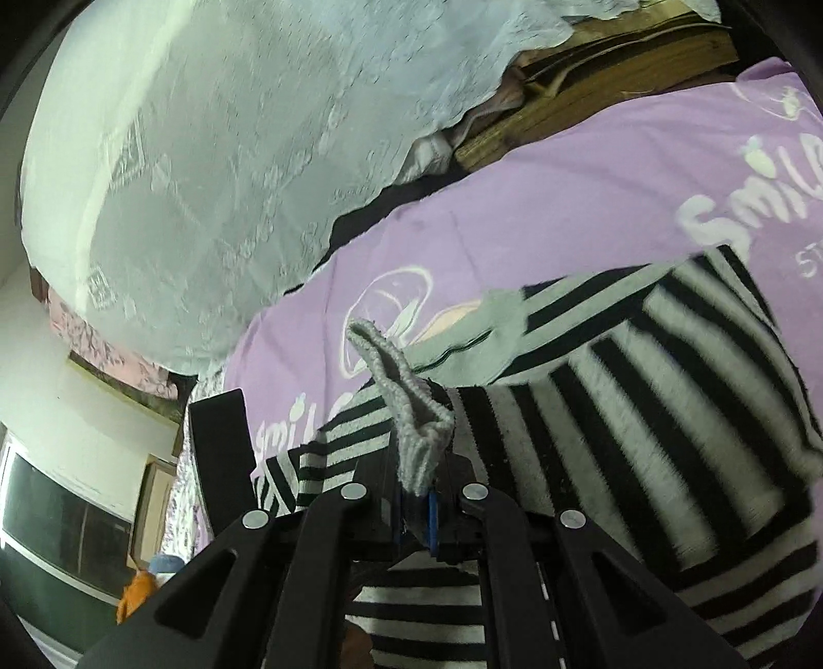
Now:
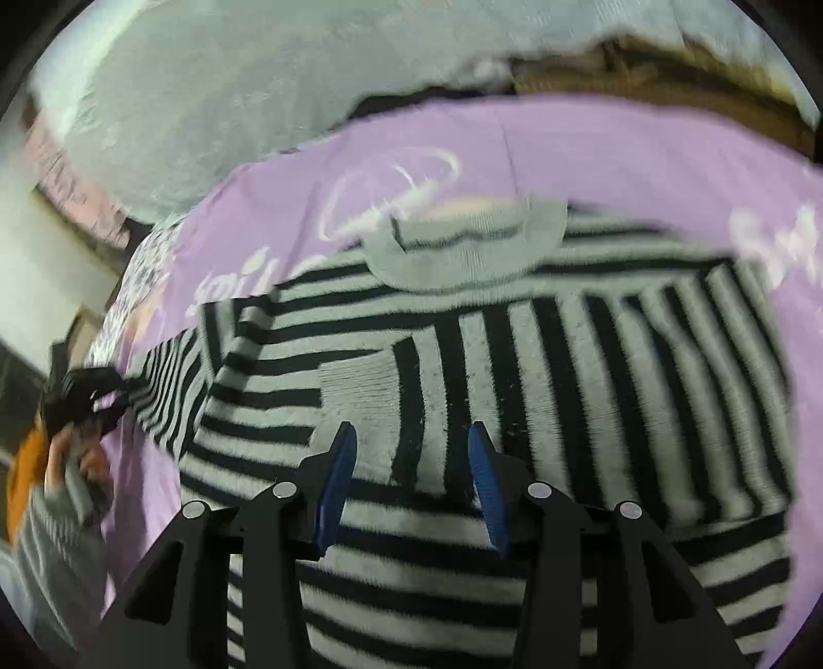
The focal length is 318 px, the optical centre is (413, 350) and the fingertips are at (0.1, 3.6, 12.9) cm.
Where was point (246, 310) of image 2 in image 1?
[302, 457]
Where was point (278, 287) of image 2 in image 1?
[322, 431]
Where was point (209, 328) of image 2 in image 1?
[276, 476]
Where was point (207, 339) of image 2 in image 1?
[277, 485]
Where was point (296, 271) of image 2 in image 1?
[332, 413]
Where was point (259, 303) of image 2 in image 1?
[311, 449]
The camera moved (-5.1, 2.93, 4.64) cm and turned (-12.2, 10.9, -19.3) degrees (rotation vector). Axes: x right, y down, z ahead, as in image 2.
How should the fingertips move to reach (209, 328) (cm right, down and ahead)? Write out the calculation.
Same point in image 1: (276, 476)
Lens distortion: too large to triangulate
Estimated depth ≈ 23.5 cm
Right of the camera ≈ -17.7 cm
Down from the camera ≈ -1.9 cm
From the fingertips = (right, down, depth) - fingertips = (-17.7, -1.9, 23.5) - (0.1, 3.6, 12.9) = (-17.8, -5.5, 10.6) cm
Between the fingers? no
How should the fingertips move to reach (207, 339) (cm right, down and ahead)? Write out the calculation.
Same point in image 1: (277, 485)
Lens distortion: too large to triangulate
Estimated depth ≈ 23.4 cm
Right of the camera ≈ -17.9 cm
Down from the camera ≈ -0.9 cm
From the fingertips = (right, down, depth) - fingertips = (-17.9, -0.9, 23.4) - (0.1, 3.6, 12.9) = (-18.0, -4.5, 10.5) cm
Between the fingers? no
